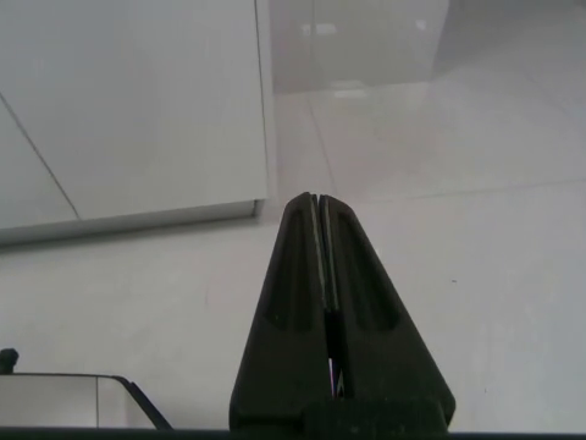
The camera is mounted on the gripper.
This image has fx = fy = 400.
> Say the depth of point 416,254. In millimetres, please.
Its depth is about 917 millimetres.
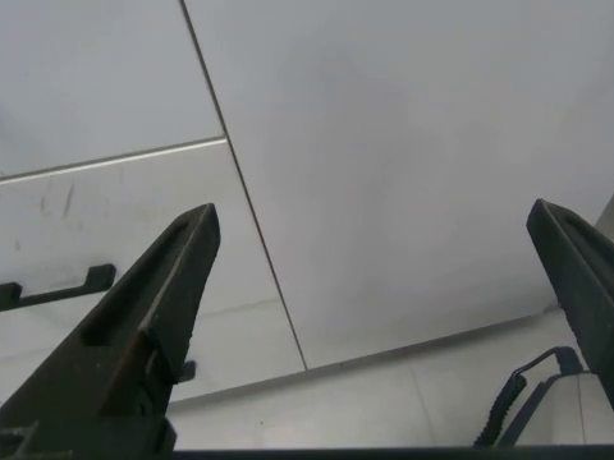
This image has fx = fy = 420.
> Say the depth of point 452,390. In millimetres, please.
Its depth is about 688 millimetres.
